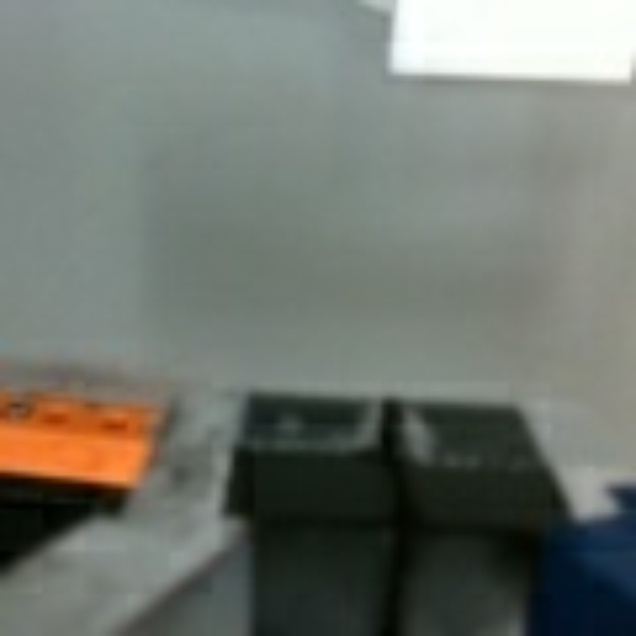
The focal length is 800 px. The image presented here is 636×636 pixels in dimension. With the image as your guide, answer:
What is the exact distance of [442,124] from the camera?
172mm

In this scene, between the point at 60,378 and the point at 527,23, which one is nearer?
the point at 527,23

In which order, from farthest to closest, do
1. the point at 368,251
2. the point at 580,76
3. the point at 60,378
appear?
the point at 60,378
the point at 368,251
the point at 580,76

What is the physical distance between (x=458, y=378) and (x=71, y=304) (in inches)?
3.84

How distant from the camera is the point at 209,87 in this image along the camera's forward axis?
0.569ft

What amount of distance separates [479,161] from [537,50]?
0.036 meters

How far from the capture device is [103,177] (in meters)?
0.185

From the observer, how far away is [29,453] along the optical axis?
0.204m

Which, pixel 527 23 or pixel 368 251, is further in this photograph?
pixel 368 251

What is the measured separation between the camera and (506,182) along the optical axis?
0.175 metres

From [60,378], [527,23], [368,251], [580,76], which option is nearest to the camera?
[527,23]

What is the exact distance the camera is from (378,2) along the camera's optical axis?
15.3 cm

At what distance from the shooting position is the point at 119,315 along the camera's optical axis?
20.0 centimetres

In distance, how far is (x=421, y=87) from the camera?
0.169 meters

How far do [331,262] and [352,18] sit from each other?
0.053 m

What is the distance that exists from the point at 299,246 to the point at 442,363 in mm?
45

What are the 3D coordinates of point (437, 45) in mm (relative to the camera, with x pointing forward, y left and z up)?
(141, -16, 52)

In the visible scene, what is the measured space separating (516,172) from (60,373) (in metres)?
0.125

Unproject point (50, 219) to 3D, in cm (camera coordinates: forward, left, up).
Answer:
(19.1, 6.9, 2.9)

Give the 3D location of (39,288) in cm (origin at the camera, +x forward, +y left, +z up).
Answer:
(20.0, 7.5, 1.3)

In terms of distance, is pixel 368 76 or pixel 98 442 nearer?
pixel 368 76

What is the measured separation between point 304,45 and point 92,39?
45 mm

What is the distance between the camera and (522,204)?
0.580 ft
